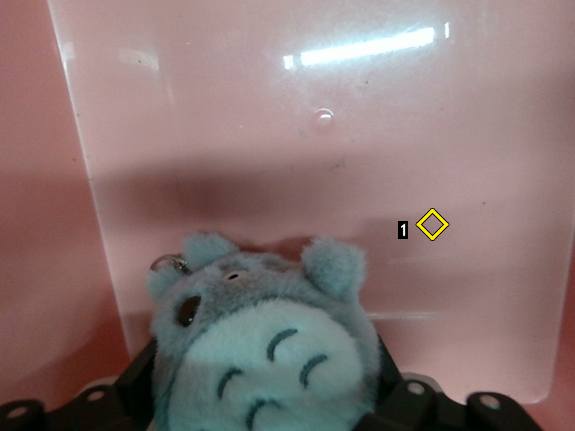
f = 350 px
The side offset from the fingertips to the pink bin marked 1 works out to 7.5 cm to the right.
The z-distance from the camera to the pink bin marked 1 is 15.6 cm.
